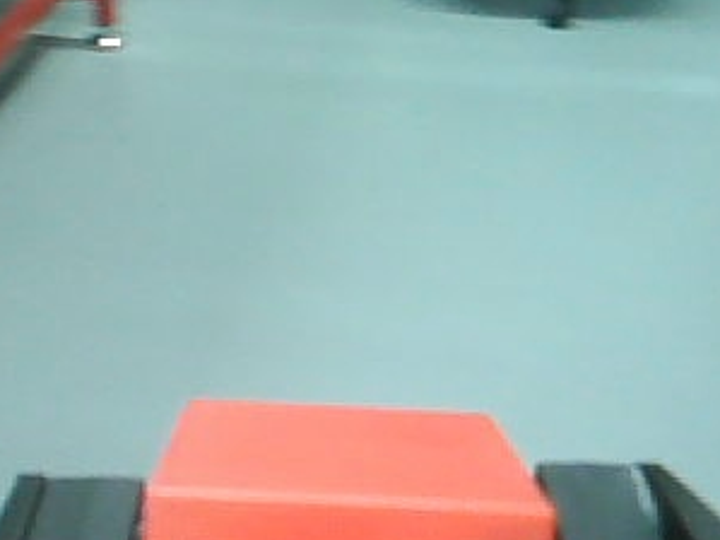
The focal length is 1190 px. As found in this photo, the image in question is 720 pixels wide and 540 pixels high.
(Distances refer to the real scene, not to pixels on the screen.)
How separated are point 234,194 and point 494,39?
0.778 metres

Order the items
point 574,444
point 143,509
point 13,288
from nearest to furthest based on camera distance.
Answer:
point 143,509
point 574,444
point 13,288

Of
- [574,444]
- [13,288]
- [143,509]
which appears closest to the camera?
[143,509]

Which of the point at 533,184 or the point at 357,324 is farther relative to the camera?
the point at 533,184

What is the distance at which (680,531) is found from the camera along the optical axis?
10.0cm

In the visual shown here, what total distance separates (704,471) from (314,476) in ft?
4.801

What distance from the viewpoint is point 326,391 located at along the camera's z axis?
1578 millimetres

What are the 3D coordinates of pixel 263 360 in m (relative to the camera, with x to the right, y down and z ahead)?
(-0.133, 0.124, 1.633)

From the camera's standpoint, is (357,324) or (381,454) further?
(357,324)

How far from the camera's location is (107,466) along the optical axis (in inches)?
57.80

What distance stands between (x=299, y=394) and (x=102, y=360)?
0.926 ft

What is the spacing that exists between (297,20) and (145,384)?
1.178 meters

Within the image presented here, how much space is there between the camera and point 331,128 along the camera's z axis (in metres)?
2.149

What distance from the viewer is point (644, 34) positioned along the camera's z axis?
2.480 meters

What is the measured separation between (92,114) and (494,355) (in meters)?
0.959

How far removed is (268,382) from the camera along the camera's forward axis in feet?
5.242

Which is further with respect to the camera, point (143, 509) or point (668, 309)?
point (668, 309)

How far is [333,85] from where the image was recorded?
7.503 feet

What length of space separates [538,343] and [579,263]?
0.207 m

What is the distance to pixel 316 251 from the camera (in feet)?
6.039

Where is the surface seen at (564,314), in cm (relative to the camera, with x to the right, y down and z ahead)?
(29.5, 6.4, 172.7)

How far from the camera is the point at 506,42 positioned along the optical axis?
2.451 m

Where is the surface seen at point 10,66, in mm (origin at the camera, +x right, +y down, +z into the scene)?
(-701, -410, 2351)
